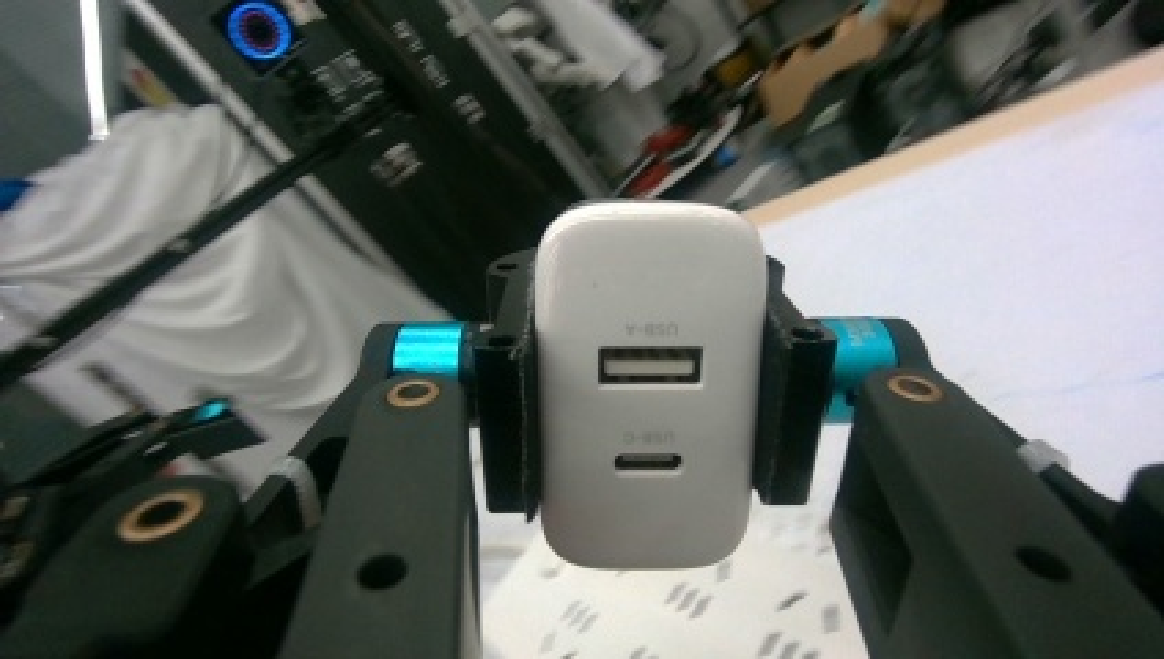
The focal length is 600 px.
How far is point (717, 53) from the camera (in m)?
2.761
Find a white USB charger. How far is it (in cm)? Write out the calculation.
Pixel: (652, 377)
Endpoints: (650, 204), (650, 567)
Apparent size = 567 - 204 = 363 px
Actual size ≈ 5.6 cm
Distance from the camera = focal length · actual size / apparent size = 600 · 5.6 / 363 = 9.3 cm
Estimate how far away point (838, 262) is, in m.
0.353
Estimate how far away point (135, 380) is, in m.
1.541
